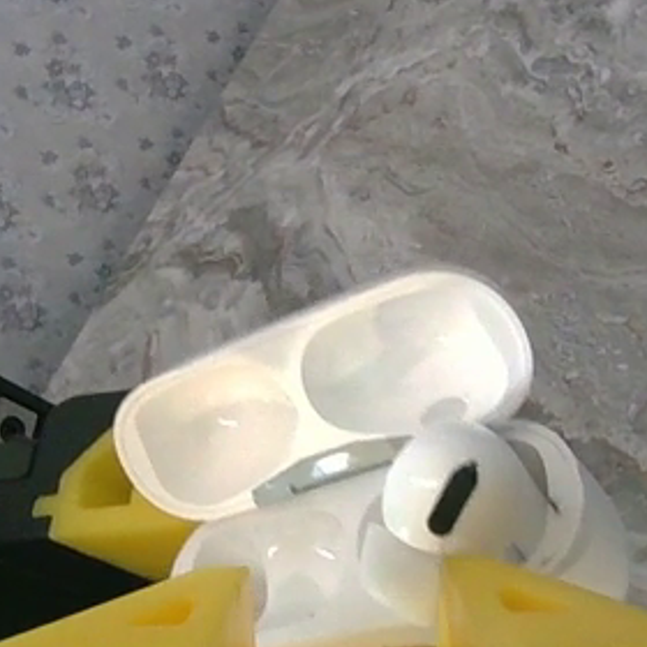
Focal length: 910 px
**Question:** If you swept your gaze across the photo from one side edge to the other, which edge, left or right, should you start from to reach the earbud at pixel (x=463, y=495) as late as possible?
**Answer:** left

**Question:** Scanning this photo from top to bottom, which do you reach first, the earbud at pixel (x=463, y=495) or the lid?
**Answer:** the lid

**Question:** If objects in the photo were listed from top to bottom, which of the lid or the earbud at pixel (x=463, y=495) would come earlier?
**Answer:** the lid

